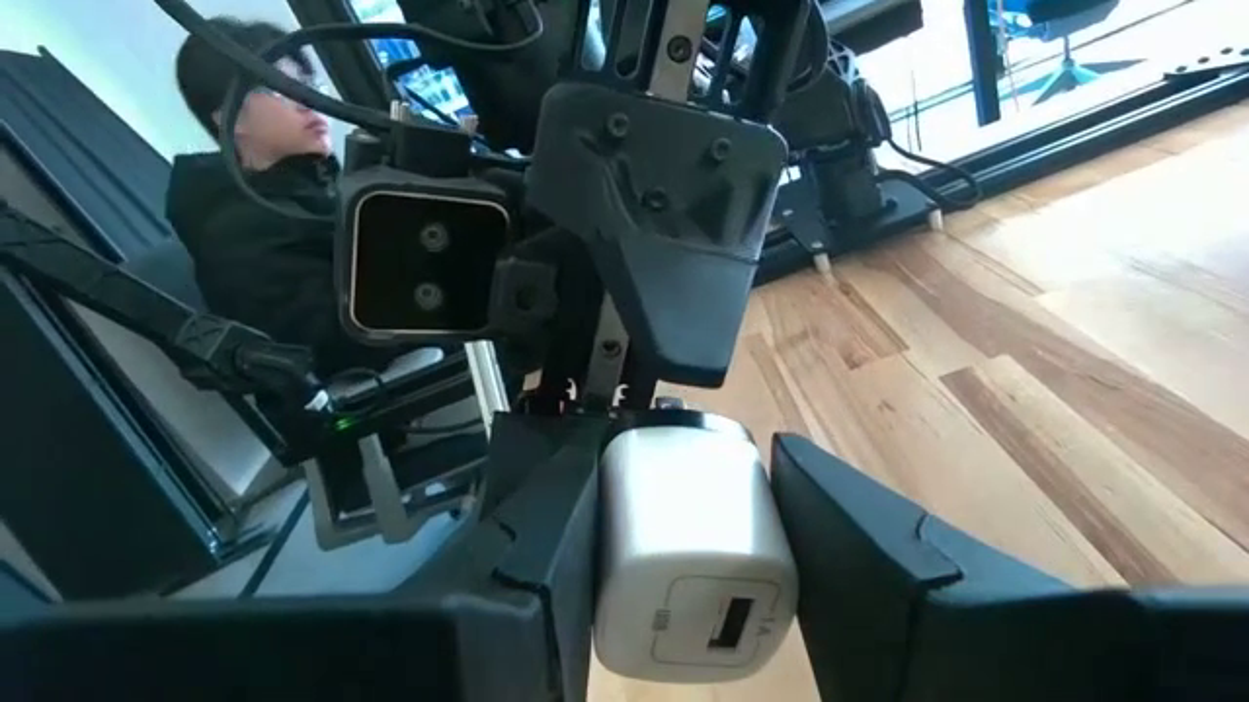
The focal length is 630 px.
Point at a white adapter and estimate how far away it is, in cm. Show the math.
Position in the image: (695, 605)
Opposite edges: (602, 553), (791, 553)
Size in pixels = 791 - 602 = 189 px
Actual size: about 2.6 cm
Distance = focal length * actual size / size in pixels = 630 * 2.6 / 189 = 8.7 cm
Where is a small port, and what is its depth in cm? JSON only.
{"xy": [726, 636], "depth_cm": 9.1}
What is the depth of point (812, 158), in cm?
58.1
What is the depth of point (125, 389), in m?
2.26
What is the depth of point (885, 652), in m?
0.07
